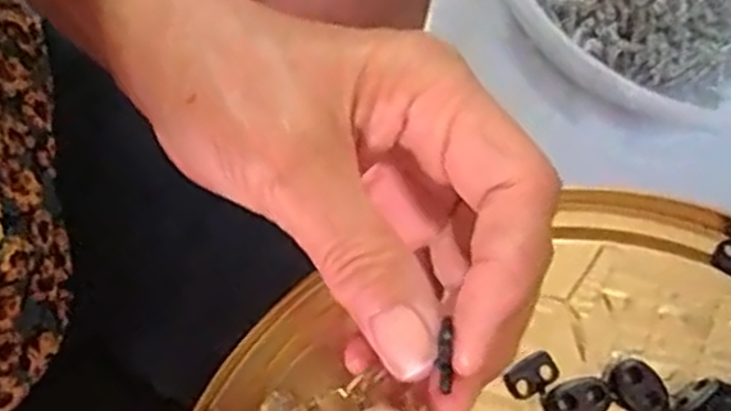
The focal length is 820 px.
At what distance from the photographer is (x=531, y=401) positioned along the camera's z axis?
0.291 m

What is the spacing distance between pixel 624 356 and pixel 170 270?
0.949ft

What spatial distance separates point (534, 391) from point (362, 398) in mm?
61

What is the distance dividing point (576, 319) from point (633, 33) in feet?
0.351

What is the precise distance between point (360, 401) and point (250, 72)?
130mm

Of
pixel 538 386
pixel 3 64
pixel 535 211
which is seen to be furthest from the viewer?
pixel 3 64

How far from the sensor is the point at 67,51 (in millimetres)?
483

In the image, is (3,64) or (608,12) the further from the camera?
(3,64)

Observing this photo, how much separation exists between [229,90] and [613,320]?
16.8 centimetres

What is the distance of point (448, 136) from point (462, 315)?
44 mm

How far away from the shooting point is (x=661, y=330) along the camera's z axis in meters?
0.302

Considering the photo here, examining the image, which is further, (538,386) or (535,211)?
(538,386)

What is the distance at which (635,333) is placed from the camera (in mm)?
300

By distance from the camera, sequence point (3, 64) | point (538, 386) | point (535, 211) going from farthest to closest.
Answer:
1. point (3, 64)
2. point (538, 386)
3. point (535, 211)

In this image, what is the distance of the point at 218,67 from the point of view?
0.217 meters

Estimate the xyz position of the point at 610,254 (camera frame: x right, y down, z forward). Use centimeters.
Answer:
(8.8, 1.9, 30.4)

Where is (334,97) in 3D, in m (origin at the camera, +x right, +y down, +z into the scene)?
(-0.008, -0.026, 0.210)

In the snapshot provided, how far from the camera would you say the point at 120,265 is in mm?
492

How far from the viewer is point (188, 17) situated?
9.12 inches

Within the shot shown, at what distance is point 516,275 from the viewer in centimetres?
19.1

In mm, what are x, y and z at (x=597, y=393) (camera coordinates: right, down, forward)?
(80, 66, 287)

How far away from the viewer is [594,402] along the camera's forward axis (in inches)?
11.25
